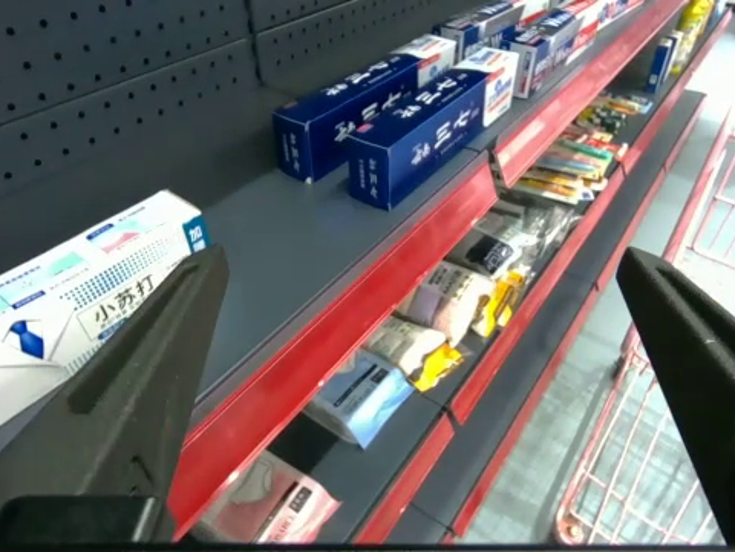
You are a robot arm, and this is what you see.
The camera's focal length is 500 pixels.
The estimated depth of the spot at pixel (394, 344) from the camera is 785 mm.
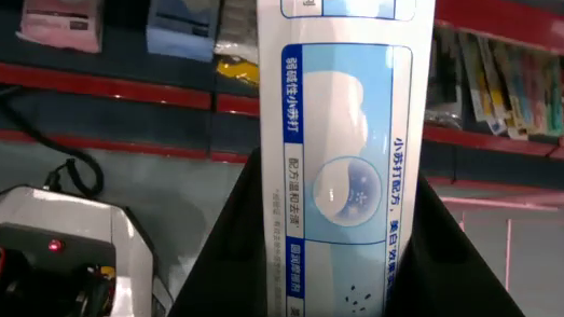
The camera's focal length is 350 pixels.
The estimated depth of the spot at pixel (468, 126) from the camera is 804 mm.
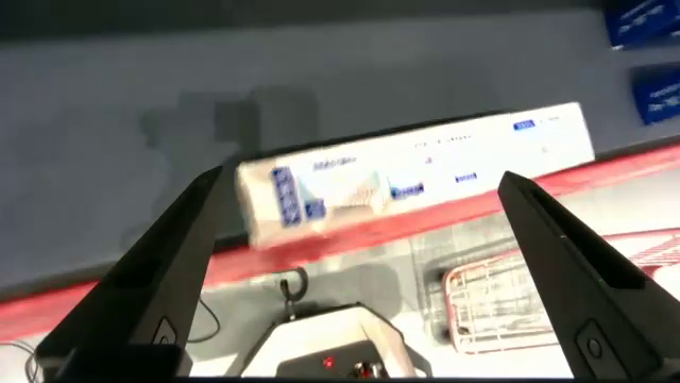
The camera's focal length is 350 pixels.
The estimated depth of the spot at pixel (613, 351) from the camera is 76 mm.
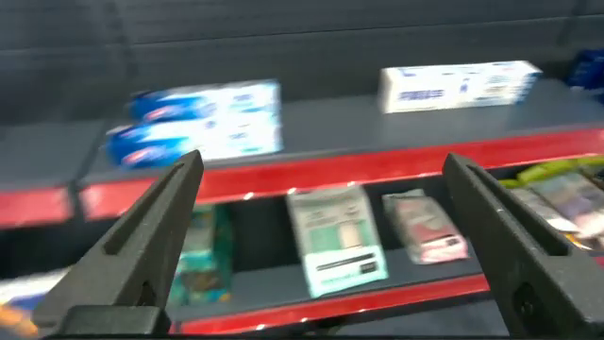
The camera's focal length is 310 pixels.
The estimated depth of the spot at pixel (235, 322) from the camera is 657 mm.
